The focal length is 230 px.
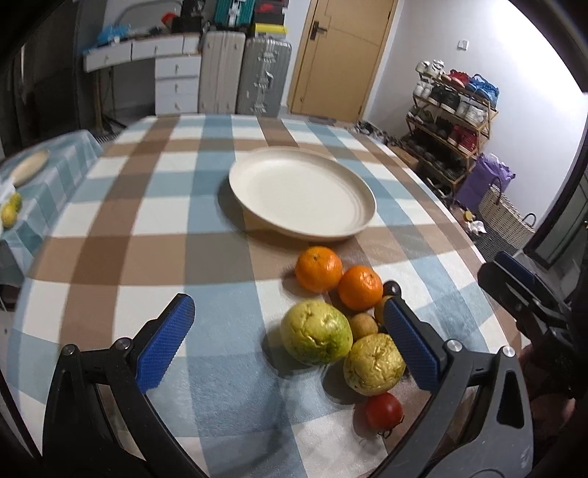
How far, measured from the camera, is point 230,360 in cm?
16.4

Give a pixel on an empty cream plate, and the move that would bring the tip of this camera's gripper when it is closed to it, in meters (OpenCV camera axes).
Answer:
(301, 191), offset (0.022, -0.098, 0.225)

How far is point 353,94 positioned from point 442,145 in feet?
4.827

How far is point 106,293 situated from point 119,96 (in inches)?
99.76

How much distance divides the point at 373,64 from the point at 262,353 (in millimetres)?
3231

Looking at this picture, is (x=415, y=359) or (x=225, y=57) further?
(x=225, y=57)

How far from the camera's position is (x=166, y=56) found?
1.191 meters

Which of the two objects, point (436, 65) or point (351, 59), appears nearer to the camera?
point (436, 65)

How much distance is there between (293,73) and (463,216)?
232.8cm

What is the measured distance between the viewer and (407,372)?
0.578 feet

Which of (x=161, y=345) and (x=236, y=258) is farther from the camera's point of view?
(x=236, y=258)

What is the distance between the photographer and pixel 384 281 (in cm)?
26.3

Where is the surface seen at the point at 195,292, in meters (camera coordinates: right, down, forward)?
(-0.091, 0.060, 0.203)

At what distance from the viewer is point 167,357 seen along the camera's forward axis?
0.223 feet

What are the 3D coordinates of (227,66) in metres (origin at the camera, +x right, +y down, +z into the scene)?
(-0.476, -1.286, 1.372)

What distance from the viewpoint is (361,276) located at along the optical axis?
0.693 ft

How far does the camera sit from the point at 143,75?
147.1 centimetres

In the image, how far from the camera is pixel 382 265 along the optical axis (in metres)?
0.283
